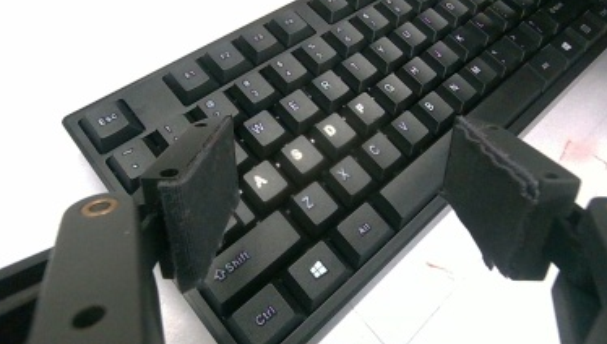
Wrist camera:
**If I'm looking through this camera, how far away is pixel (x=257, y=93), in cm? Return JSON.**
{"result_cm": 15.4}

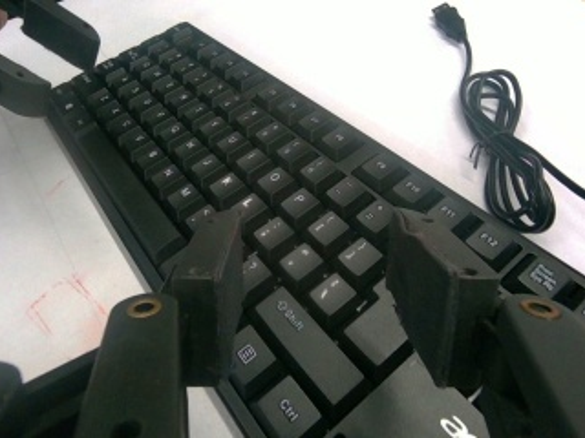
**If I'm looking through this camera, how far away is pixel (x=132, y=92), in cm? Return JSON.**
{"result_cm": 25.2}

